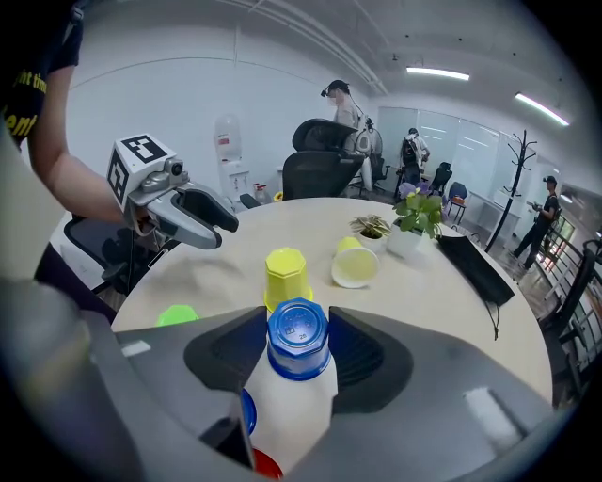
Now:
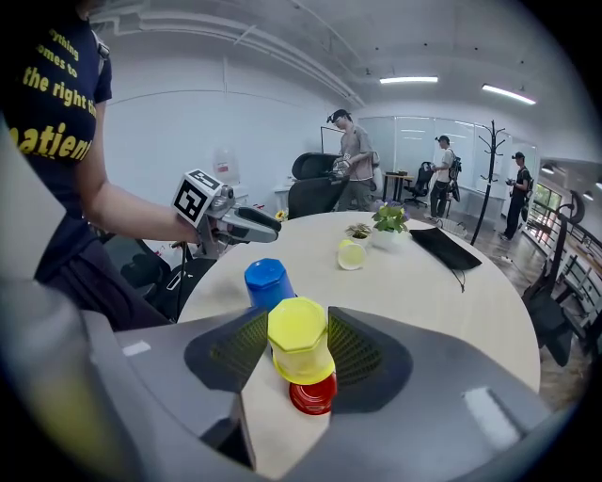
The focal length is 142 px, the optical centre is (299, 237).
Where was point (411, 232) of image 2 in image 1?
[439, 238]
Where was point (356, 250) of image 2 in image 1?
[363, 258]
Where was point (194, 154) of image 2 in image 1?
[193, 124]
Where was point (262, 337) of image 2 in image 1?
on the gripper
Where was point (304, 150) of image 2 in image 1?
hidden
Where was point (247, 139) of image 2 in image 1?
[254, 112]
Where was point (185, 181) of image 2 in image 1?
moved
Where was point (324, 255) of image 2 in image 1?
[315, 256]
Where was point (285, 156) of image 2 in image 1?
hidden
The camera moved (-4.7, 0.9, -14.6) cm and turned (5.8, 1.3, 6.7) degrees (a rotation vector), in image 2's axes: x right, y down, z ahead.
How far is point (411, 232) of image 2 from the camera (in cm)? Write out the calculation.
In image 1: (439, 238)
Lens distortion: too large to triangulate
Depth by eye: about 46.2 cm
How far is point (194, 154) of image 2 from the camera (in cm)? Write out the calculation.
In image 1: (193, 124)
Lens distortion: too large to triangulate
Depth by eye: about 124.5 cm
